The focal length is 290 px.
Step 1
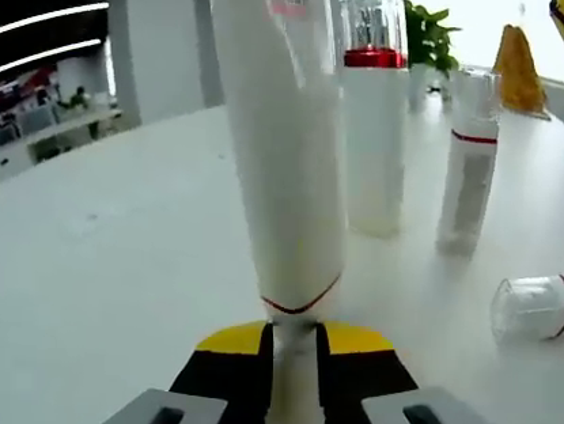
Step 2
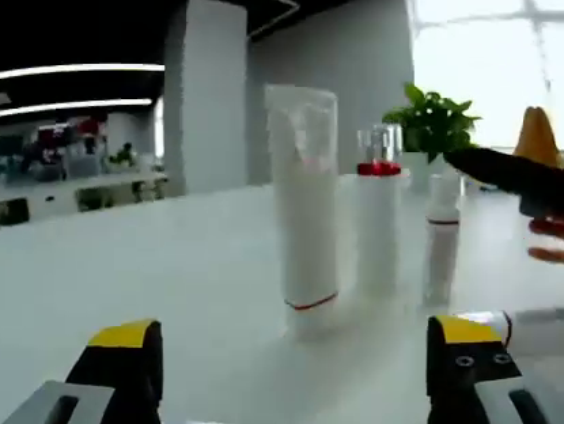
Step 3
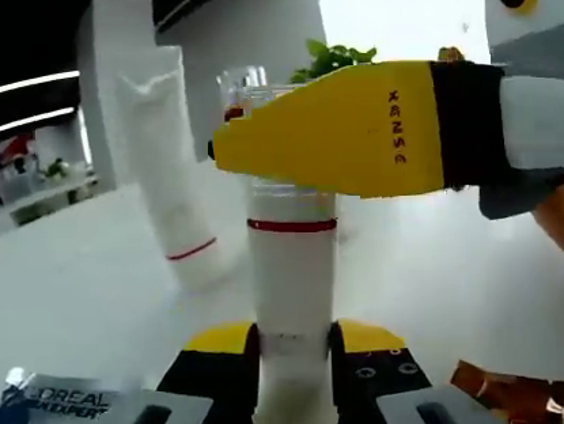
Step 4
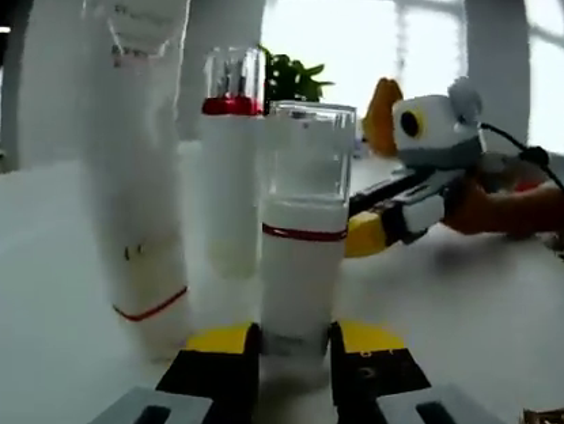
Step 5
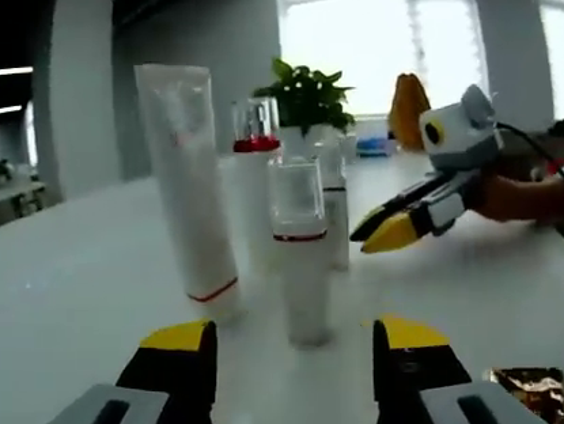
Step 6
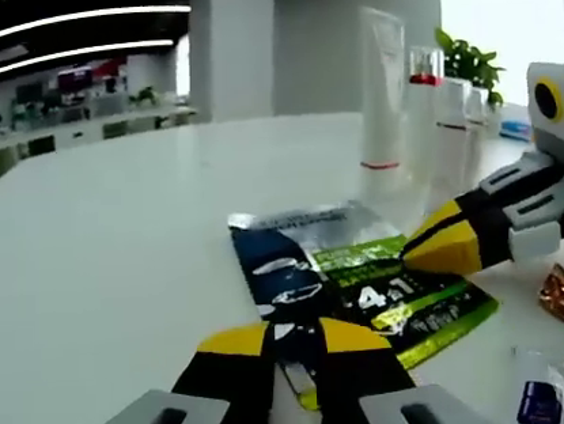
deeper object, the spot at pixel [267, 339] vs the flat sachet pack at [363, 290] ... the flat sachet pack at [363, 290]
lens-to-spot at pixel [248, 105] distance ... 278.4 cm
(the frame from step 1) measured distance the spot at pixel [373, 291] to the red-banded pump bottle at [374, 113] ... 10.7 cm
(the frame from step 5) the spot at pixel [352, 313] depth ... 20.7 cm
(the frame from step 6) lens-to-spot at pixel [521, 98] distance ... 155.0 cm
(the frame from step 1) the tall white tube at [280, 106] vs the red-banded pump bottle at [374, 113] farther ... the red-banded pump bottle
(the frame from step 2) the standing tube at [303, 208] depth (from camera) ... 19.1 cm
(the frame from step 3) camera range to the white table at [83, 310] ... 19.0 cm
